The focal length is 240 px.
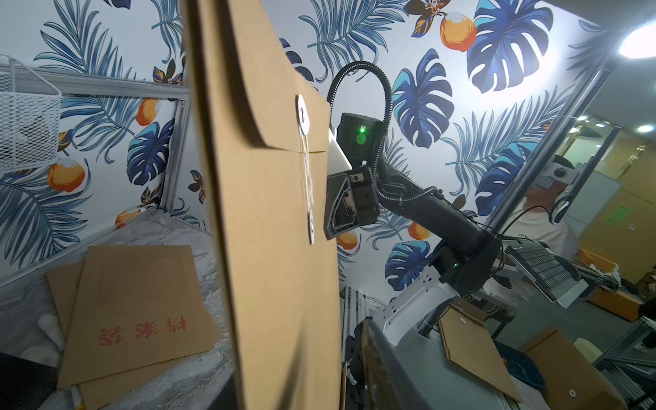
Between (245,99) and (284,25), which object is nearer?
(245,99)

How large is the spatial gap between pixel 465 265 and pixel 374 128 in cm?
31.9

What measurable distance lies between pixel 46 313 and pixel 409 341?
919 mm

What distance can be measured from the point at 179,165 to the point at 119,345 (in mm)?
570

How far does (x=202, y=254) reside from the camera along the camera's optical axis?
756 millimetres

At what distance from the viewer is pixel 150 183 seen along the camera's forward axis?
2.670 ft

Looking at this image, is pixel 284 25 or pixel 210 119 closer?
pixel 210 119

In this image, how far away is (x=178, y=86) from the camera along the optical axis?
0.722 m

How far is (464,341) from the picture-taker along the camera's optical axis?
927 mm

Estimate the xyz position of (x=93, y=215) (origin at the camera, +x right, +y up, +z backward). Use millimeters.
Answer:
(-636, -25, -645)

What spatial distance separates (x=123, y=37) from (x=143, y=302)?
0.561 metres

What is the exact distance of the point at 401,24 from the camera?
64.8 cm

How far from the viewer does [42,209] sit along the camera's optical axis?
51.3cm

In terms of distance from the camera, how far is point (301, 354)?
102mm

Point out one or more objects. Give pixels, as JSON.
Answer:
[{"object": "bag", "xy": [272, 217]}]

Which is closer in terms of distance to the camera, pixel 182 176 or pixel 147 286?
pixel 147 286

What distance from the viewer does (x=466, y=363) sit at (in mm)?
835

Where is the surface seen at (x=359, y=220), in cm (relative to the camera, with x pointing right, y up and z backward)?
(4.0, -1.8, -31.3)
